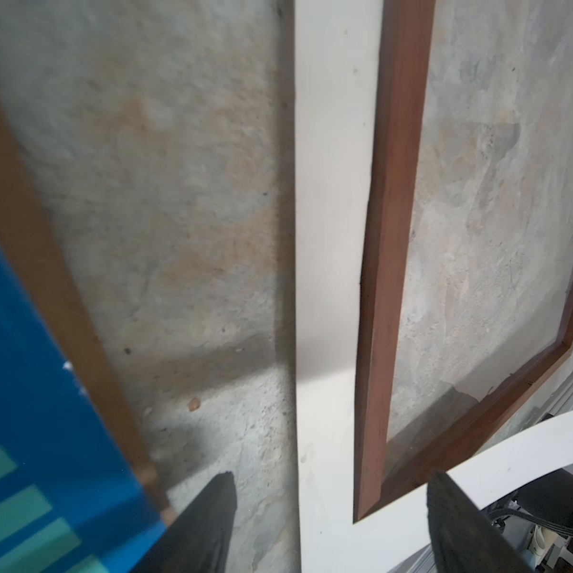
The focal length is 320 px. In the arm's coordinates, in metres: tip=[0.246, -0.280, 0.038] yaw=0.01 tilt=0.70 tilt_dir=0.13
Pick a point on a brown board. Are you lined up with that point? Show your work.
Brown board: pixel (12, 198)
Going straight down, the gripper lands at: (275, 425)
Gap right in the image ≈ -0.048 m
Gap up in the image ≈ 0.076 m
Image right, in the arm's axes = (cos(yaw), sin(yaw)) = (cos(0.01), sin(0.01)) = (1.000, 0.010)
Image up, in the arm's axes = (-sin(yaw), cos(yaw)) = (-0.010, 1.000)
Move = gap right × image right + gap up × image up = -0.048 × (1.000, 0.010) + 0.076 × (-0.010, 1.000) = (-0.049, 0.076) m
Target = tip + move = (0.246, -0.280) + (-0.049, 0.076) = (0.197, -0.204) m
Length of the move = √((-0.049)² + 0.076²) = 0.090 m
Lined up (within 0.02 m)? 0.090 ≥ 0.02, so no
